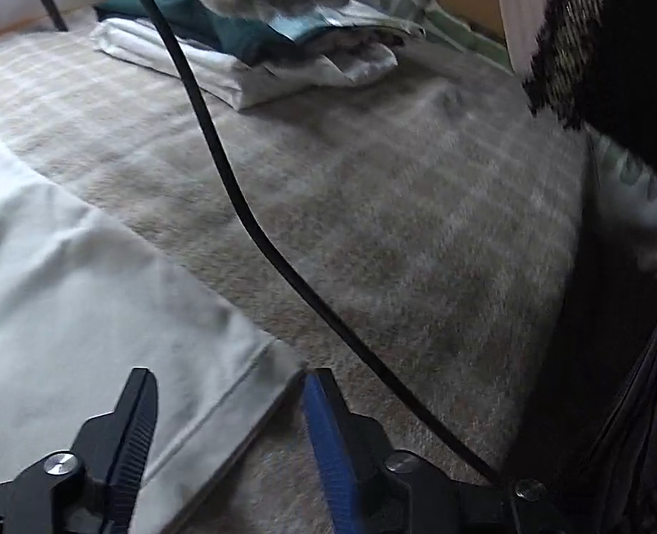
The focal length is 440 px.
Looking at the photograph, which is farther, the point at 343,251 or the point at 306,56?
the point at 306,56

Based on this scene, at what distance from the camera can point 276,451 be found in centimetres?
13.7

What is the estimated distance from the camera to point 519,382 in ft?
0.60

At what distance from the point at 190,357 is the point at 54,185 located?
12.9cm

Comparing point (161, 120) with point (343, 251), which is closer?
point (343, 251)

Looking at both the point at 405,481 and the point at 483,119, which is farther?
the point at 483,119

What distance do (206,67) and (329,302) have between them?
0.20 meters

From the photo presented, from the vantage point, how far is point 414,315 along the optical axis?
0.633 ft

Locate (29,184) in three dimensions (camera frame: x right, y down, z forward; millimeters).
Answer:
(-157, -45, 193)

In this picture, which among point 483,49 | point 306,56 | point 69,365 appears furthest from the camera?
point 483,49

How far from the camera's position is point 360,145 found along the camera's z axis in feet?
0.93

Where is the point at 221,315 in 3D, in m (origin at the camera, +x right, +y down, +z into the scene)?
(-0.041, 0.019, 0.169)

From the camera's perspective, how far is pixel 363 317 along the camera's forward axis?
0.19 meters

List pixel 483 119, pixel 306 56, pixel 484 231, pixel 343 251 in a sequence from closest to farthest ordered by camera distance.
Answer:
1. pixel 343 251
2. pixel 484 231
3. pixel 306 56
4. pixel 483 119

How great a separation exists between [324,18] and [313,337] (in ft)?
0.92

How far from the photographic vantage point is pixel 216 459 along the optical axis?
127 mm

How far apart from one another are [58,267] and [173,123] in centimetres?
13.5

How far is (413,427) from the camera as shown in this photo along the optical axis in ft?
0.51

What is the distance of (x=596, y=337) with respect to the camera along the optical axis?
0.22 meters

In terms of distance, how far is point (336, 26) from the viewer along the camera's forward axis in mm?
327

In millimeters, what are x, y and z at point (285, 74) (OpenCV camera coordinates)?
(-26, -136, 292)

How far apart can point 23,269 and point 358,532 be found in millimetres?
168

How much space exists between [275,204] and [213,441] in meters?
0.13
